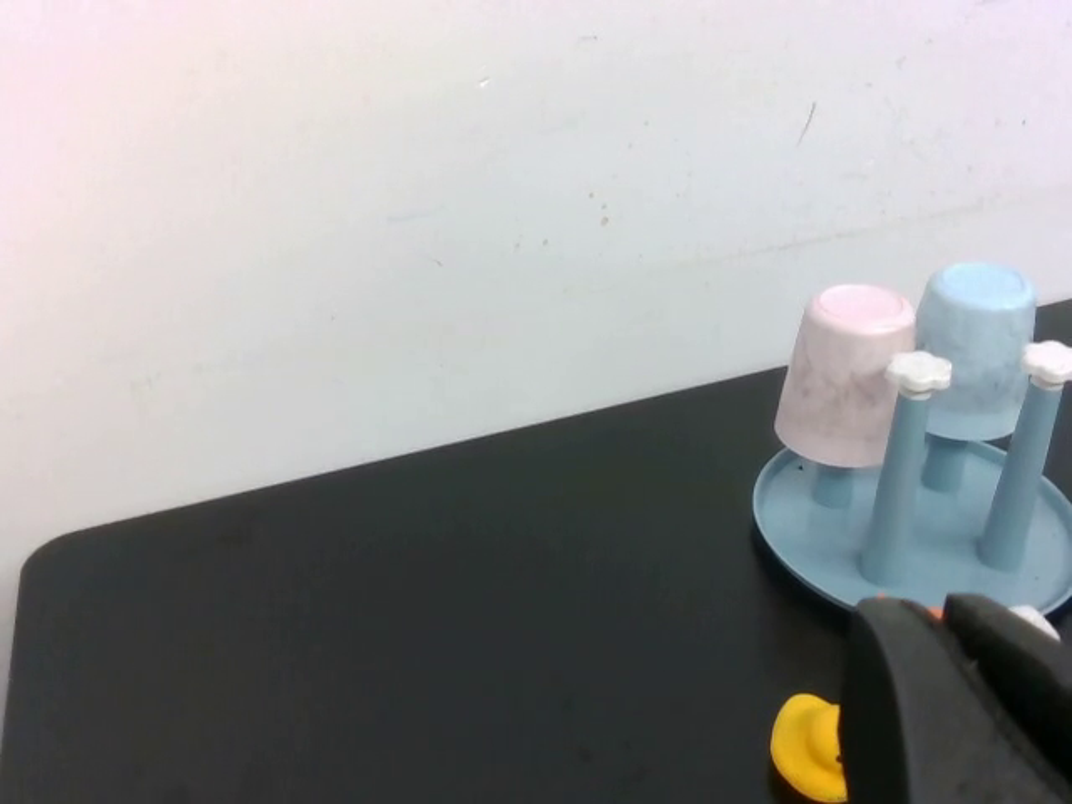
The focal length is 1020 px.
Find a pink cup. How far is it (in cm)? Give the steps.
Position in the image: (834, 409)
Opposite edges: (821, 464), (871, 287)
Size in pixels = sqrt((871 - 821)^2 + (464 - 287)^2) = 184 px
Actual size ≈ 10.6 cm
Distance = focal length * actual size / size in pixels = 1020 * 10.6 / 184 = 58.8 cm
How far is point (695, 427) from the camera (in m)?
0.73
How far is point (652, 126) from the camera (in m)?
0.66
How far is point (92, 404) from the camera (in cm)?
60.7
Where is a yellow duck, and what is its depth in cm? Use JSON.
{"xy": [806, 752], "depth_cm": 46.9}
